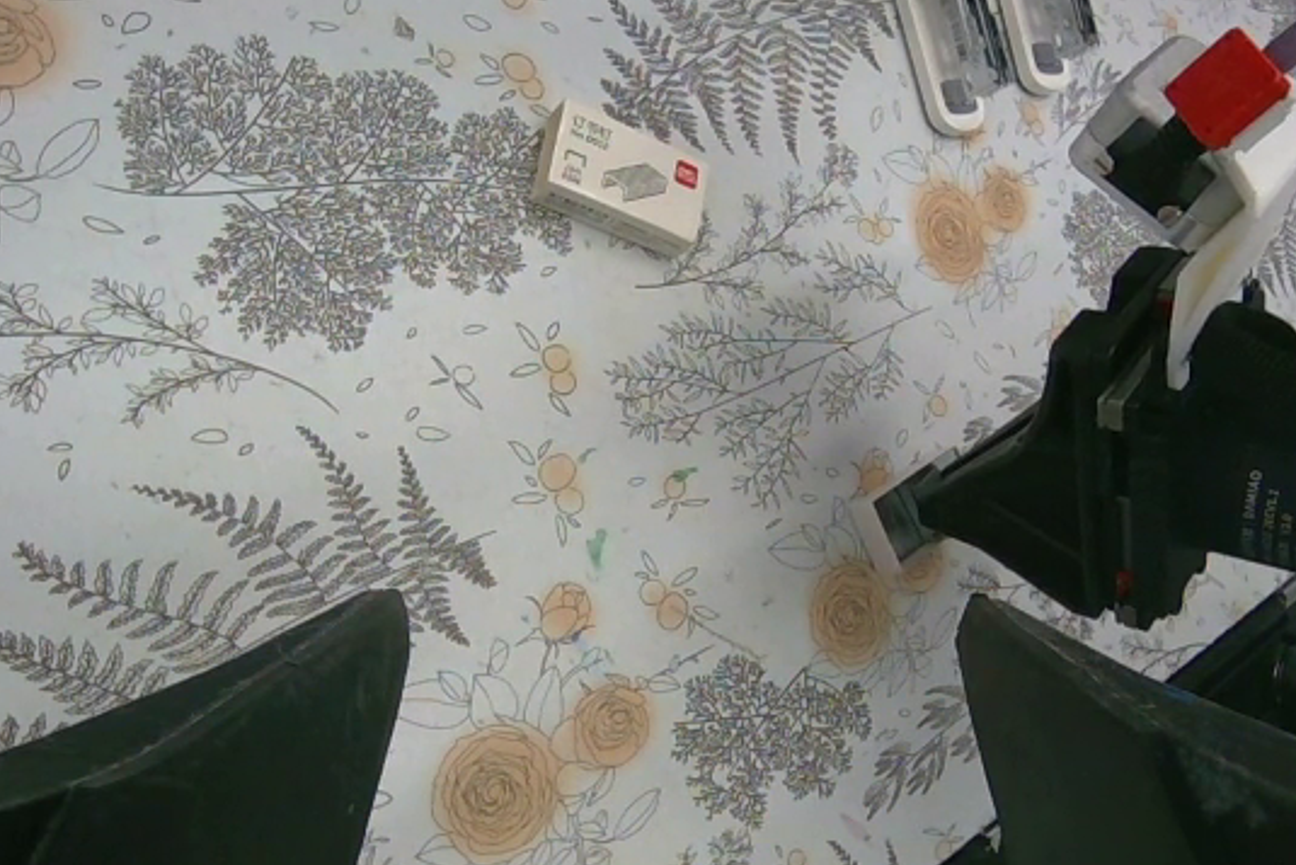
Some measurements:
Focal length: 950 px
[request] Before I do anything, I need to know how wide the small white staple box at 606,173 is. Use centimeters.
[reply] 3cm
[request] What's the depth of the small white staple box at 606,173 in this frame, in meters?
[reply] 0.30m
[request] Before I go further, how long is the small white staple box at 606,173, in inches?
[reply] 2in
